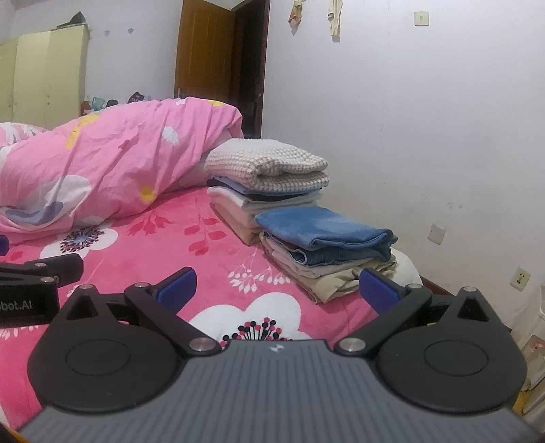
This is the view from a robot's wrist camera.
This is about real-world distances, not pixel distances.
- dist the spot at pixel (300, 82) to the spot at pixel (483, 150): 1.35 m.
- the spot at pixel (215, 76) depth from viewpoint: 2.48 m.
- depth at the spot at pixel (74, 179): 0.52 m.
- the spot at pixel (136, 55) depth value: 2.03 m.
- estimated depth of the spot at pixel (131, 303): 0.07 m.
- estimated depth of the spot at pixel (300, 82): 1.72 m.
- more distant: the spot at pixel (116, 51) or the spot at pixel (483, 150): The spot at pixel (116, 51).
